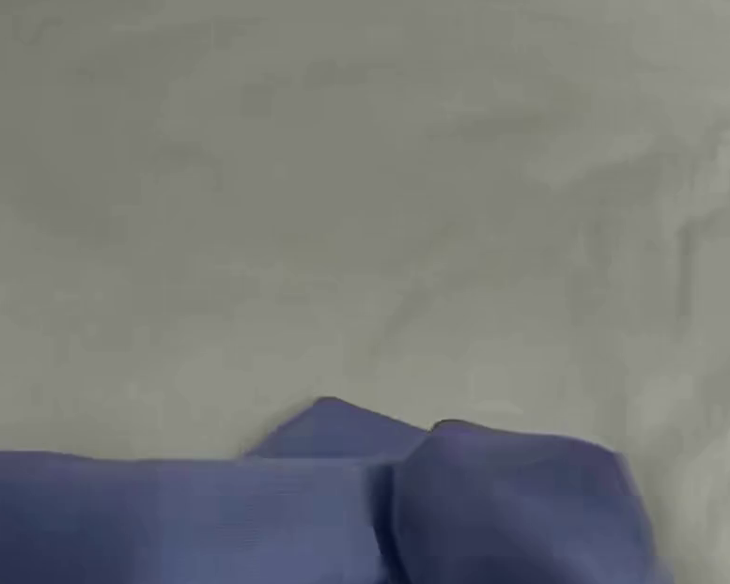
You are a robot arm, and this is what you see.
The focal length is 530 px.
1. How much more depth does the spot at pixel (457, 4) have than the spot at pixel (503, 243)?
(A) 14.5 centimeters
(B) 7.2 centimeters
B
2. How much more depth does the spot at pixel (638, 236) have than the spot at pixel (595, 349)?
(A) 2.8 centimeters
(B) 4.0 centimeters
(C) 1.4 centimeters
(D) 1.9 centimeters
B
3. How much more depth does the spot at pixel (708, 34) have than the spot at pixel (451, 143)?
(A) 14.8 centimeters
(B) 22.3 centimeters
B
